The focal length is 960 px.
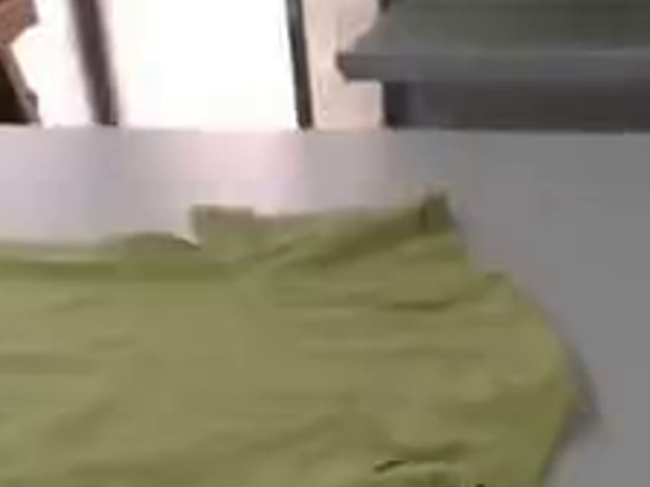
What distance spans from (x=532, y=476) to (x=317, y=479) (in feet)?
0.249

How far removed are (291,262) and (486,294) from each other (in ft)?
0.355

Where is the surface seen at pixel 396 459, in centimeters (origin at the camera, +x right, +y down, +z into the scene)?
(2.6, 7.9, 34.6)

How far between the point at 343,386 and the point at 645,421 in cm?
12.3

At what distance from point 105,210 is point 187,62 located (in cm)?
146.2

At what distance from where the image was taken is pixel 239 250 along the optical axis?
527mm

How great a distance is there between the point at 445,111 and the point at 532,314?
1.226 m

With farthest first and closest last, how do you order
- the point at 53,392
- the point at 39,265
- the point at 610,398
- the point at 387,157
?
1. the point at 387,157
2. the point at 39,265
3. the point at 53,392
4. the point at 610,398

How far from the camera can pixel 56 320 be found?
48.2 centimetres

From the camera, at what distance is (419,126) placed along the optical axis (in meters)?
1.654

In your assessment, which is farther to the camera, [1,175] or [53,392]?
[1,175]

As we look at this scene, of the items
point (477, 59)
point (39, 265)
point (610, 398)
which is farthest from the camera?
point (477, 59)

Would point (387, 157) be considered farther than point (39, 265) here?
Yes

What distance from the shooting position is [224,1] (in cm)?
196.1

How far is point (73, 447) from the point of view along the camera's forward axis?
374 mm

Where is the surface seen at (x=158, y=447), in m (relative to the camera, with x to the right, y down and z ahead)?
(-0.062, 0.077, 0.367)

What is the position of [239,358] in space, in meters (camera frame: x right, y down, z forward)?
(-0.036, 0.051, 0.428)

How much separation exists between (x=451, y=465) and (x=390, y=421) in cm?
3.9

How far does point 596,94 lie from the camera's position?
1525mm

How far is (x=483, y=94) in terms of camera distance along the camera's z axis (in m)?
1.585

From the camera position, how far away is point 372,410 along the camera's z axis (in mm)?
377

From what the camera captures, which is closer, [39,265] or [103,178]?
[39,265]

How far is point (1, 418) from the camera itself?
398 millimetres
